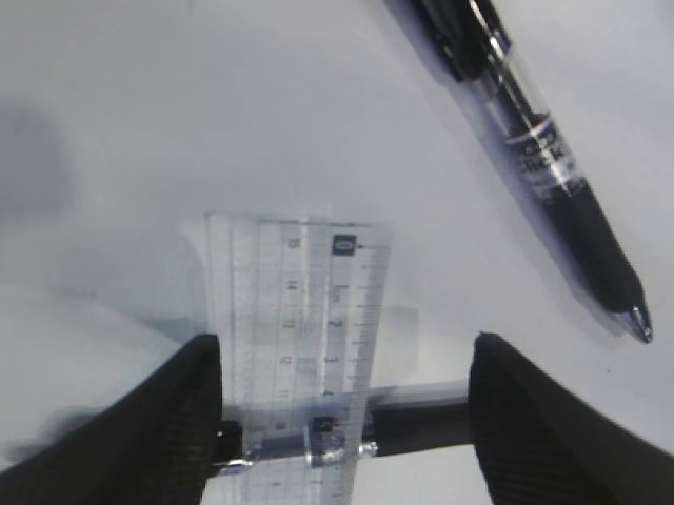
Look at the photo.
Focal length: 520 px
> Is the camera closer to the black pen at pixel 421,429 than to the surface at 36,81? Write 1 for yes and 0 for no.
0
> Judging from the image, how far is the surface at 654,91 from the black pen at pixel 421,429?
0.105 m
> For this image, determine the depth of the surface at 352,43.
0.116 m
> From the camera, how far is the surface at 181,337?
0.132 m
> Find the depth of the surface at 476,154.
0.128 m
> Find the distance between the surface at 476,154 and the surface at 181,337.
0.087 m
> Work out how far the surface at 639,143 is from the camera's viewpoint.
0.132 m
